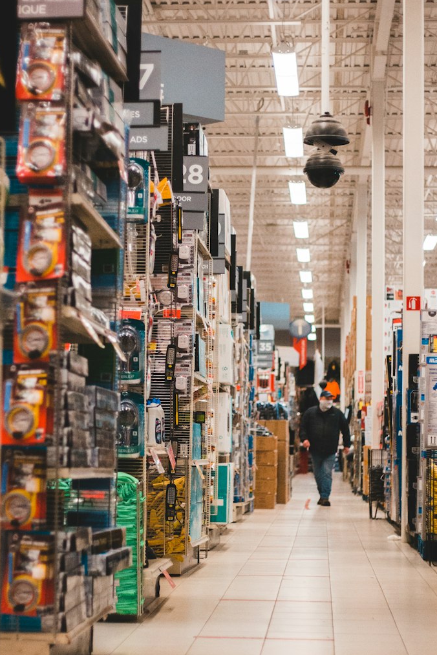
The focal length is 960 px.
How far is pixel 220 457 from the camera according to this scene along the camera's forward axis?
402 inches

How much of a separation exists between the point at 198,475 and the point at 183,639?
2.78 metres

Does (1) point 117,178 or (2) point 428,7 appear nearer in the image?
(1) point 117,178

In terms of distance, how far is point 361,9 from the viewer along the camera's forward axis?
49.9ft

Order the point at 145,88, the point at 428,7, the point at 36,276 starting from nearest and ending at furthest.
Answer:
1. the point at 36,276
2. the point at 145,88
3. the point at 428,7

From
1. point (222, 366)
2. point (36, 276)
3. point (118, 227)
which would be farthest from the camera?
point (222, 366)

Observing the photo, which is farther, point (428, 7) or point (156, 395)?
point (428, 7)

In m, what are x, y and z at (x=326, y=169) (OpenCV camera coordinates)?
(1.05, -1.54, 9.48)

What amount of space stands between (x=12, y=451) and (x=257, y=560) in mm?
4812

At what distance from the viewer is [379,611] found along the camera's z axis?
221 inches

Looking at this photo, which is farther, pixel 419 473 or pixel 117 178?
pixel 419 473

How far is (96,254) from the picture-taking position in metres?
4.56

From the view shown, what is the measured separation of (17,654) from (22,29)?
243 cm

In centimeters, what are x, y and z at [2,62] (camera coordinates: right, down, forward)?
(-83, -102, 374)

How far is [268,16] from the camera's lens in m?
15.6

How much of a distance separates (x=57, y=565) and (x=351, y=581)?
3.73m

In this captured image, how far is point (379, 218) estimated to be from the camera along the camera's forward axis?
15.6 meters

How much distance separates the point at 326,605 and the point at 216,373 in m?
3.52

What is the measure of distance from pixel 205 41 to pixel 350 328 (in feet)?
41.5

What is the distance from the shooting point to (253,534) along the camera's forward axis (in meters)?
10.5

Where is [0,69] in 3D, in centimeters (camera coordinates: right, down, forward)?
(-81, -96, 365)

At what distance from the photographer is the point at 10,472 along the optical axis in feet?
12.1

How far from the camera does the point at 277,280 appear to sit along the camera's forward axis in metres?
38.3
